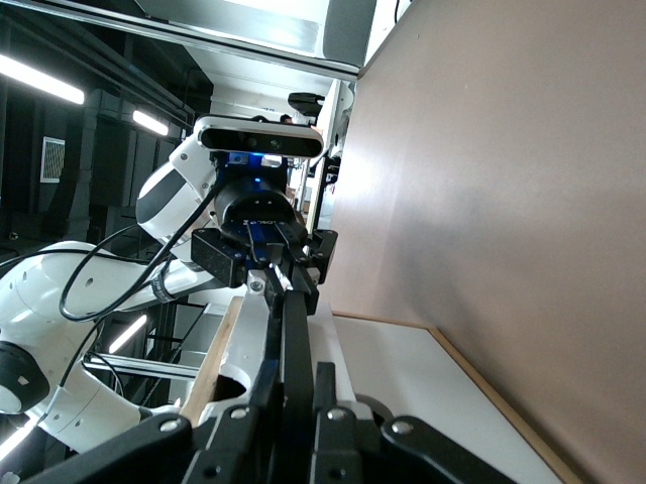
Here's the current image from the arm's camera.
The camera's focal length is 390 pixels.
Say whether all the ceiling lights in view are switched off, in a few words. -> No, they're lit.
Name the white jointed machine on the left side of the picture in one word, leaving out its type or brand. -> robot
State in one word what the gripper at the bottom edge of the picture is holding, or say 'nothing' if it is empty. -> nothing
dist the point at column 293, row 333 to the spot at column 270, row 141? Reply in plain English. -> 17.8 centimetres
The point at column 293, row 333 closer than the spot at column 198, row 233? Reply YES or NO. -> YES
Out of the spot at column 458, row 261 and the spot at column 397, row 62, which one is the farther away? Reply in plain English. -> The spot at column 397, row 62.
